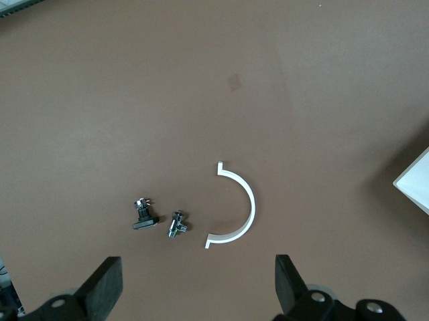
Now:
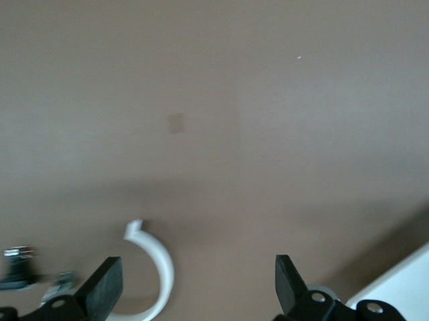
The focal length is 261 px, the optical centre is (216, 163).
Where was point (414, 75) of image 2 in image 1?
out of view
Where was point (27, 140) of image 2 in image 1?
[128, 122]
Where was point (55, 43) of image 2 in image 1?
[133, 45]
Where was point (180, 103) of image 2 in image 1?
[234, 66]
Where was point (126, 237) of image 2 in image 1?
[214, 177]
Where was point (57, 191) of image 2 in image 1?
[158, 154]
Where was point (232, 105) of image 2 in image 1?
[274, 57]
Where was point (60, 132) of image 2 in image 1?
[150, 110]
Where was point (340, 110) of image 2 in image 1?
[362, 40]
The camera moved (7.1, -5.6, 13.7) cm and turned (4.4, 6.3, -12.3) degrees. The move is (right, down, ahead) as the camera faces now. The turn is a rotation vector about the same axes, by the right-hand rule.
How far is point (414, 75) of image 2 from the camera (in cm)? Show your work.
Same point in image 1: out of view, so can't triangulate
Estimated depth ≈ 39.4 cm
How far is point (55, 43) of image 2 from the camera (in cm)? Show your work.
Same point in image 1: (133, 45)
Lens distortion: small
With the camera's turn undone = (133, 45) rotated by (-4.4, -6.3, 12.3) degrees = (129, 47)
Shift in x = 129 - 55 = 74 px
Pixels from centre = 129 - 216 = -87 px
Depth = (focal length × move right - pixels from centre × move ahead) / shift = (261 × 7.1 - (-87) × 13.7) / 74 = (1853.1 - (-1191.9)) / 74 = 3045 / 74 = 41.1 cm
